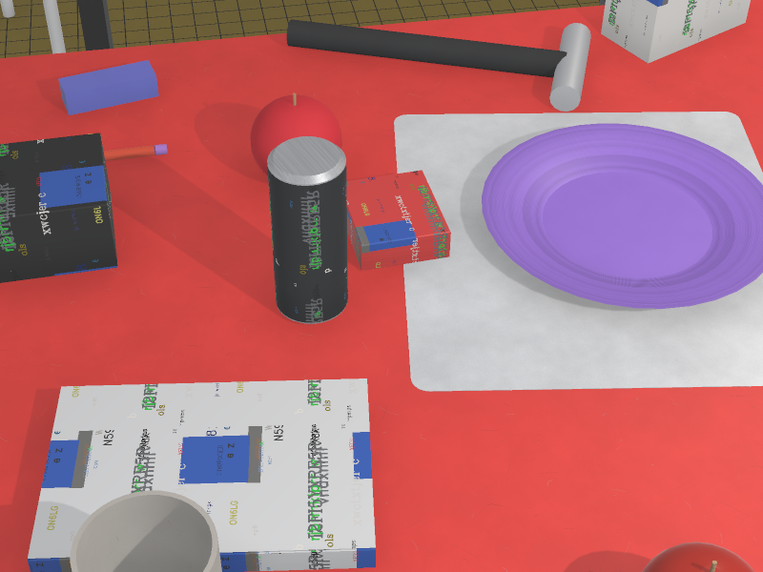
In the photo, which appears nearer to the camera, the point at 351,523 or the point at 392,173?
the point at 351,523

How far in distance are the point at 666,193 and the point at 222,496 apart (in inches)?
18.26

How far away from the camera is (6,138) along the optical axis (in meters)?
1.089

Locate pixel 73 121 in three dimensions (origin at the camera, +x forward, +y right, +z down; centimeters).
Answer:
(110.9, -26.9, -14.4)

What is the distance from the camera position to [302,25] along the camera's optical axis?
1184 mm

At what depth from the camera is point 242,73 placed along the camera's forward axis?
1.168 meters

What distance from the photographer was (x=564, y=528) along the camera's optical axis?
30.94 inches

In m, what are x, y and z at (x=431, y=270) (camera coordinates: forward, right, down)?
(0.965, 0.038, -0.012)

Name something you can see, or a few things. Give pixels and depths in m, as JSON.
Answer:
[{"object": "hammer", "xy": [460, 52], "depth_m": 1.161}, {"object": "can", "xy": [309, 228], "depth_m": 0.855}]

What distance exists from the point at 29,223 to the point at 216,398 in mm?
205

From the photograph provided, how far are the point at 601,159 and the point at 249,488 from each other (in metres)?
0.447

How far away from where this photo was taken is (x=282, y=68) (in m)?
1.176

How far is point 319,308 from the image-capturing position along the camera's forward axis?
2.972 ft

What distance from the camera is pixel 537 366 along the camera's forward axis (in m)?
0.890

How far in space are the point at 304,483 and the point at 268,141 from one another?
1.057 feet

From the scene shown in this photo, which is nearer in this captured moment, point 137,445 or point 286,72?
point 137,445

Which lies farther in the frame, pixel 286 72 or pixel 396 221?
pixel 286 72

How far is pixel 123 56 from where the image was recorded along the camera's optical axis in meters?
1.188
